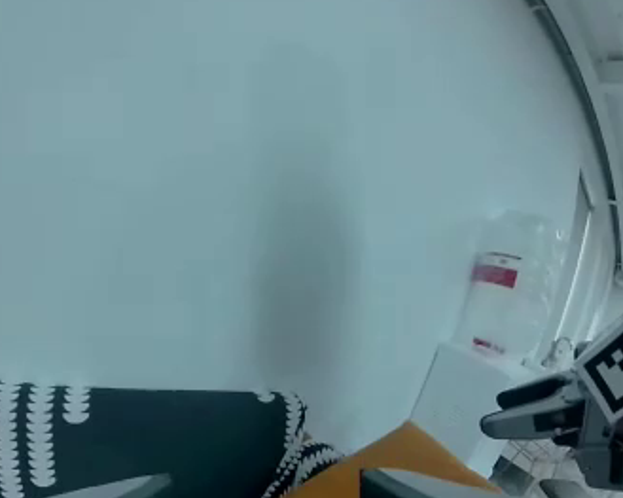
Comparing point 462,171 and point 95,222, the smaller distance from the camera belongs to point 95,222.
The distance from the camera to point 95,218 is 40.6 cm.
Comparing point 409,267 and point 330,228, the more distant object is point 409,267.
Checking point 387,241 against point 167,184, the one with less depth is point 167,184.
